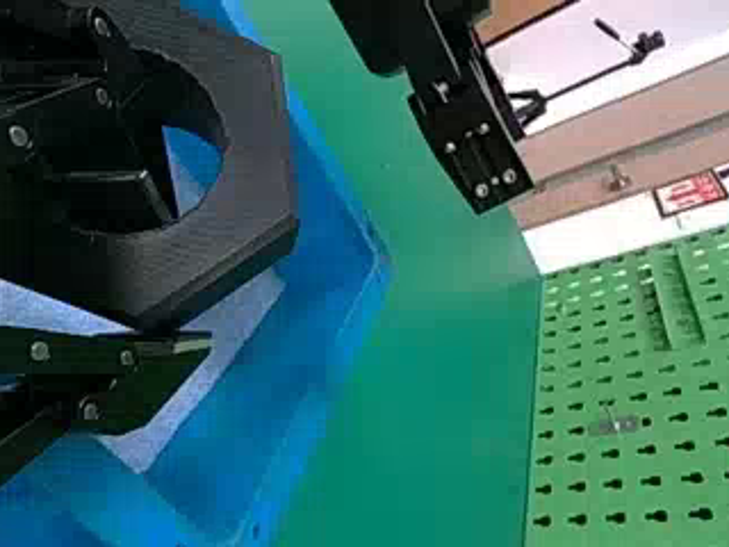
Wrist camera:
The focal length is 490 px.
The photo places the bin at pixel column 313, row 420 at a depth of 24.7 cm.
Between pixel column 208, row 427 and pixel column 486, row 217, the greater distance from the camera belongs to pixel column 486, row 217.
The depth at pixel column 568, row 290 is 104.3 cm.
